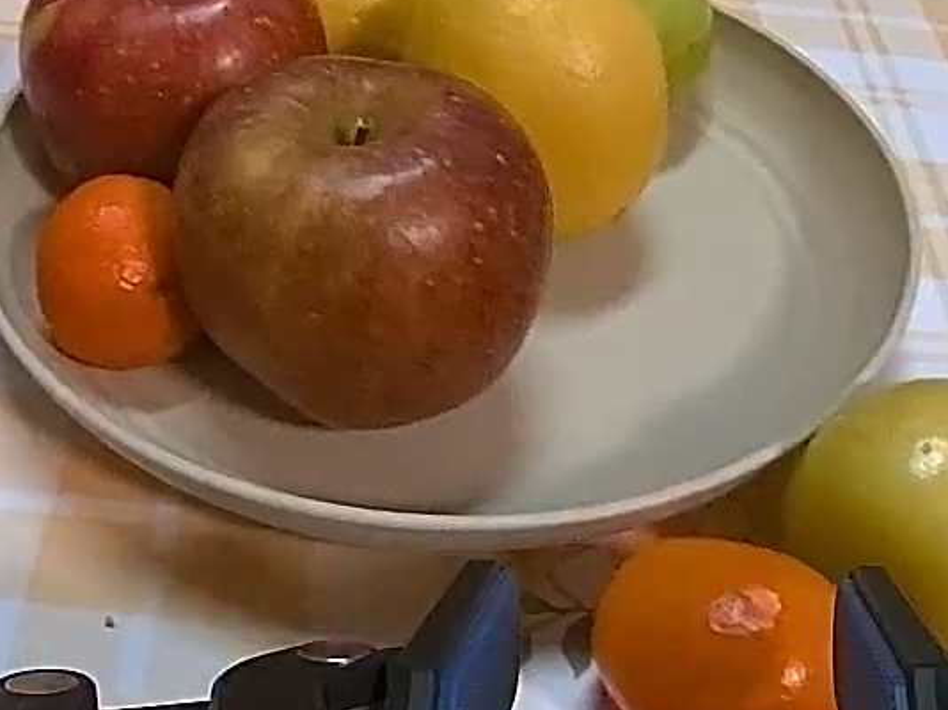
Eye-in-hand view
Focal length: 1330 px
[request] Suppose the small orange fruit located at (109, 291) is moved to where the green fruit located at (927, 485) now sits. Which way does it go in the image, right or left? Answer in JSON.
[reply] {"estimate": "right"}
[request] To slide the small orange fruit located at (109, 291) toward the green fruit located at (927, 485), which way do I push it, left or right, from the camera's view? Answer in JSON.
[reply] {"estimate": "right"}
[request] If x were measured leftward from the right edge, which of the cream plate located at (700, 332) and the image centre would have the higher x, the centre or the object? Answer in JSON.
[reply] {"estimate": "the centre"}
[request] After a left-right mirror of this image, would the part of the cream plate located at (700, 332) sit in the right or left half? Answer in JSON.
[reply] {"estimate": "left"}
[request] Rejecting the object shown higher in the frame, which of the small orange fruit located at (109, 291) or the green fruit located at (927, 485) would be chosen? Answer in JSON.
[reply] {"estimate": "the green fruit"}
